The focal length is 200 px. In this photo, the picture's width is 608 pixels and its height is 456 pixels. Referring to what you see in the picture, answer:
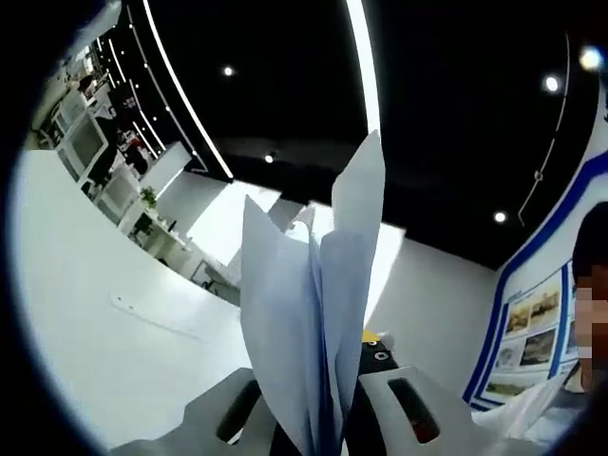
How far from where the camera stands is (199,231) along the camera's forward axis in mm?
3819

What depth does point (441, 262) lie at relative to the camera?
2.421 meters

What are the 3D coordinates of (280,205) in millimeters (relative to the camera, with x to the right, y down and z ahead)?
(-772, -425, 3672)

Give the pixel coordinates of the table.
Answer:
(85,313)

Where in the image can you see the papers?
(313, 323)

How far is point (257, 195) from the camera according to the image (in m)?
4.036

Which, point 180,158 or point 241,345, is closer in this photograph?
point 241,345

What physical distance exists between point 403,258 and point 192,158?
6164mm

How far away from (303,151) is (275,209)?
4.027 feet

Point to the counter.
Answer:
(104,313)

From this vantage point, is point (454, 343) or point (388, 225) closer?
point (454, 343)

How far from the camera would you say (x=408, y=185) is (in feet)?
7.984

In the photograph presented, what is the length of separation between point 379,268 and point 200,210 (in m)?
4.205

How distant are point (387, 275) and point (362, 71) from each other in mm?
2363

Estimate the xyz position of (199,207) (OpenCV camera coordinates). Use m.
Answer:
(-3.098, -0.526, 4.341)

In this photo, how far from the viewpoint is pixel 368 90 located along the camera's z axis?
1341mm

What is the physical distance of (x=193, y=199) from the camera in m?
4.653

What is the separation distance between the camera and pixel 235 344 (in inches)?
22.48

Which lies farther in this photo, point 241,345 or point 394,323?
point 394,323

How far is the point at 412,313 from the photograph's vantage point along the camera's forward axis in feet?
7.075
